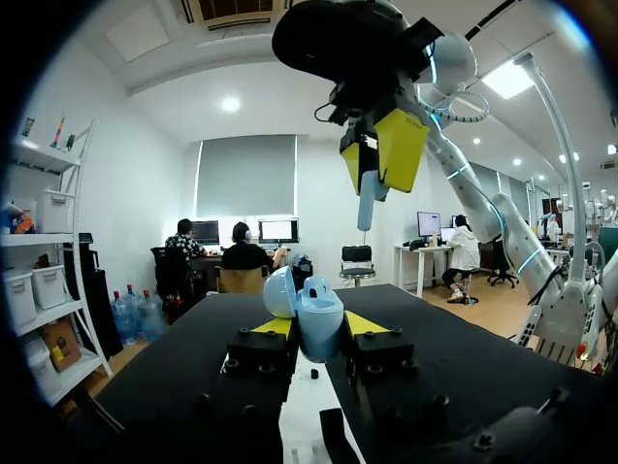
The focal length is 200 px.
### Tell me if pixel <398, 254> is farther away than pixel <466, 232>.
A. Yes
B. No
A. Yes

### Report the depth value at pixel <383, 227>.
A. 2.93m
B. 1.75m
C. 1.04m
A. 2.93m

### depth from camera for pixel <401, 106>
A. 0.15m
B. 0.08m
B. 0.08m

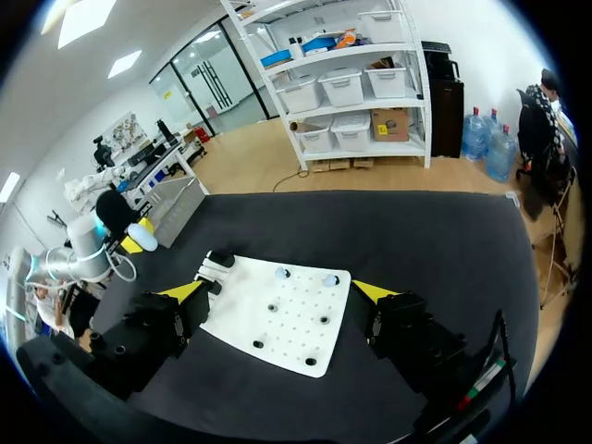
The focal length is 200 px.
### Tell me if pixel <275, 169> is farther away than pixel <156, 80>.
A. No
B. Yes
A. No

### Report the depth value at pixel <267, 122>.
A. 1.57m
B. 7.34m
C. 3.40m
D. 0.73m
C. 3.40m

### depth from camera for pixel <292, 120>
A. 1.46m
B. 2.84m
A. 1.46m

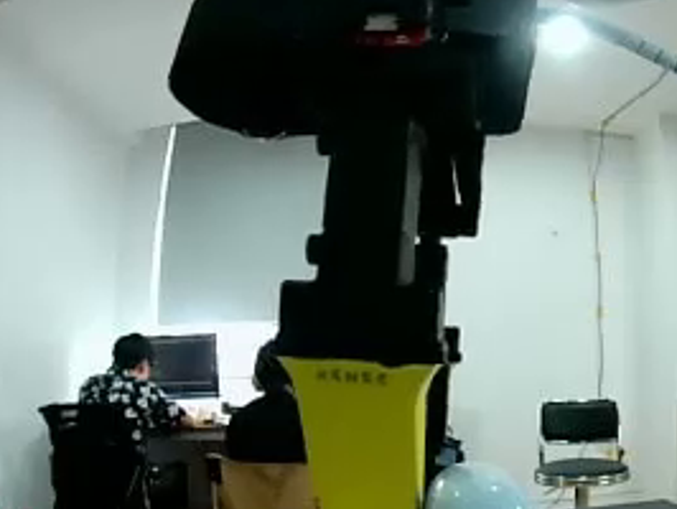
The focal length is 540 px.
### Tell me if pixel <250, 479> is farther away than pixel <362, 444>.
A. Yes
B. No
A. Yes

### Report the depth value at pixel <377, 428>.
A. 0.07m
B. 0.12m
B. 0.12m

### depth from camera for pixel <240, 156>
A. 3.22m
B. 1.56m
A. 3.22m

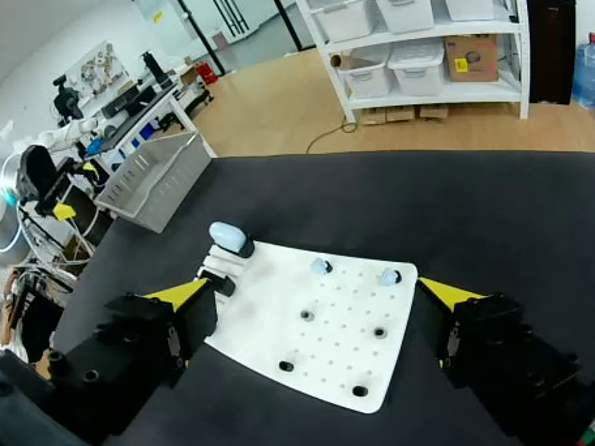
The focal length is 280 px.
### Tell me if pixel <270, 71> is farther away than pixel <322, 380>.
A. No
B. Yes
B. Yes

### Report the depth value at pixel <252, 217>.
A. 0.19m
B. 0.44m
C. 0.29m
B. 0.44m

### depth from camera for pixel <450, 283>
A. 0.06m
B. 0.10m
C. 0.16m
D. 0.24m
D. 0.24m

